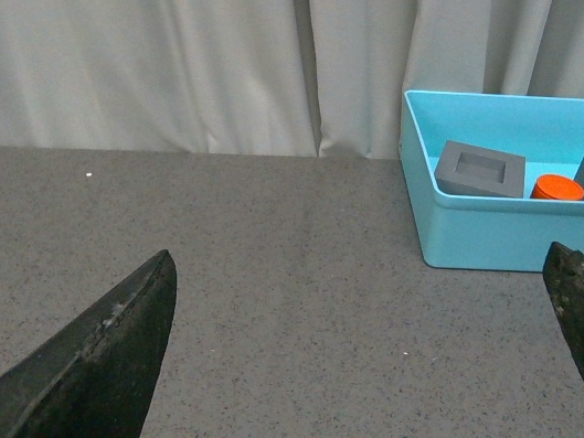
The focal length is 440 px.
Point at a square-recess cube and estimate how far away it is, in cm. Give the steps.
Location: (469, 170)
Edge pixels: (437, 164), (524, 181)
Apparent span = √((524 − 437)² + (181 − 164)²) = 89 px
Real span ≈ 9.1 cm
Depth = focal length × real span ÷ apparent span = 440 × 9.1 ÷ 89 = 45.0 cm
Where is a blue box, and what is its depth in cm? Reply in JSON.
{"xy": [466, 231], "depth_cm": 42.8}
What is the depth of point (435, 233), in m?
0.438
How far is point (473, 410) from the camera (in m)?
0.342
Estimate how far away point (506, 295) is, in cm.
44.0
